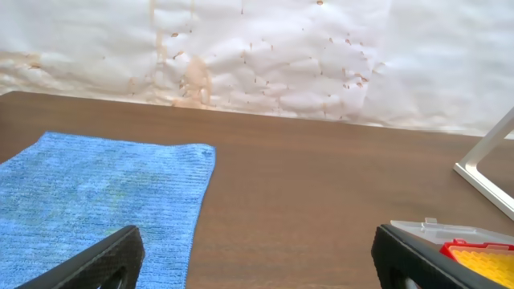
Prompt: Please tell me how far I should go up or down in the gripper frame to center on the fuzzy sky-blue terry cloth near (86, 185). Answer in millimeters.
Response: Down: 130 millimeters.

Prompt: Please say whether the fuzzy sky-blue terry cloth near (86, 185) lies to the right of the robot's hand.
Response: No.

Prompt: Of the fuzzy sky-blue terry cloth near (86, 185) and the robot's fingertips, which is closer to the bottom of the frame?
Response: The robot's fingertips.

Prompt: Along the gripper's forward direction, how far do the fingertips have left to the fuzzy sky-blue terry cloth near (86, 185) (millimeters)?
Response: 202 millimeters.

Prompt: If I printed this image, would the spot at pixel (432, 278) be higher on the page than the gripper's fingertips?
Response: No.

